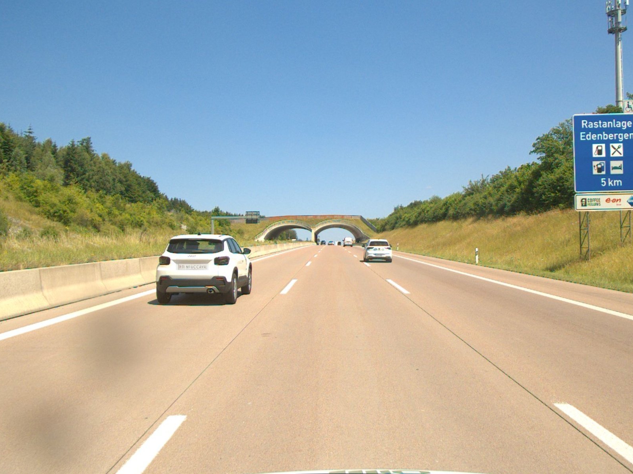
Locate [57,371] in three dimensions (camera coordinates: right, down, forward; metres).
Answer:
(-2.93, 1.45, 7.41)

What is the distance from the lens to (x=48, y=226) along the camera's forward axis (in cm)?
7352

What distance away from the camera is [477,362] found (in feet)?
25.7

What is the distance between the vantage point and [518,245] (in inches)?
1812

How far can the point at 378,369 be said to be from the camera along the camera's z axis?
7520 mm

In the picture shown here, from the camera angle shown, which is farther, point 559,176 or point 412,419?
point 559,176

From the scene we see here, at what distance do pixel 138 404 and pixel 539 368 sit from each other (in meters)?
4.55

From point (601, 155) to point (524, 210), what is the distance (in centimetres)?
2922

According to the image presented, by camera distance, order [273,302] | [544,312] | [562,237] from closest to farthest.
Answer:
[544,312], [273,302], [562,237]

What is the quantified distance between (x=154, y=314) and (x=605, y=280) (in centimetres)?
1763

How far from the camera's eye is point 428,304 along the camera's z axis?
1474 cm

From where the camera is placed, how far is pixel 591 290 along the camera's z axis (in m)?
19.0

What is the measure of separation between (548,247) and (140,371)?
35483mm

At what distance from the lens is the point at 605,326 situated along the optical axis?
436 inches

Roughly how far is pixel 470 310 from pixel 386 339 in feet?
14.7

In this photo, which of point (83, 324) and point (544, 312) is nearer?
point (83, 324)

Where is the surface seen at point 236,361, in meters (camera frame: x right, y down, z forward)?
(-0.99, 1.47, 8.00)

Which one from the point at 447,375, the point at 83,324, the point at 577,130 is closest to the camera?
the point at 447,375

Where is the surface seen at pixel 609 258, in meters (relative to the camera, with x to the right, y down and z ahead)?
(12.95, 0.90, 27.71)

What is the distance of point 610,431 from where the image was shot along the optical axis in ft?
16.6

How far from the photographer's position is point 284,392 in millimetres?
6366

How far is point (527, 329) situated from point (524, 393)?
4.70m

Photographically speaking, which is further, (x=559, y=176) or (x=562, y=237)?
(x=559, y=176)
